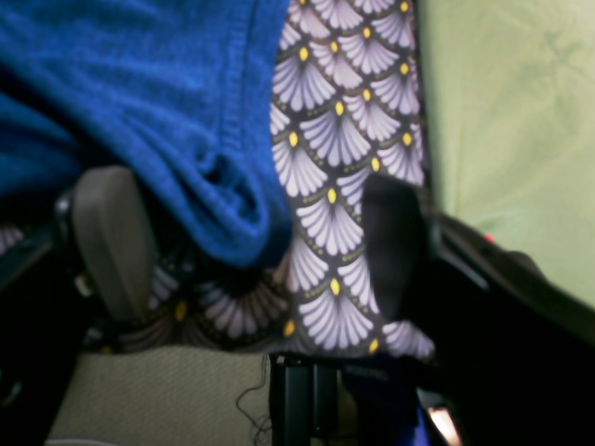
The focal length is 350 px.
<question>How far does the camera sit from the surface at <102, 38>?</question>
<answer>9.3 centimeters.</answer>
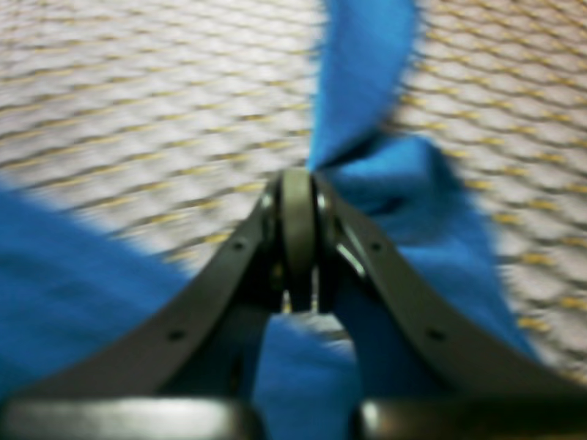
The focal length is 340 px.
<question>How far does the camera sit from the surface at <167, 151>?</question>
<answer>23.9 centimeters.</answer>
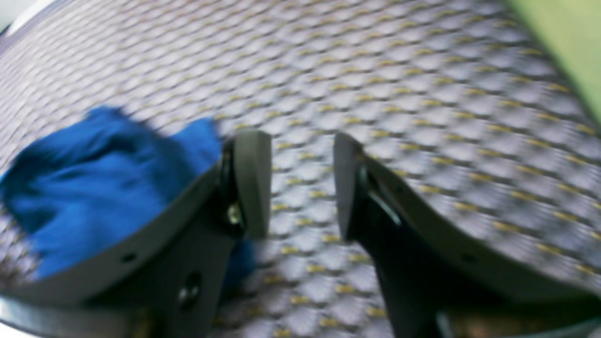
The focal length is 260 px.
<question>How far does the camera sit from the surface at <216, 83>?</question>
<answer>30.5 centimeters.</answer>
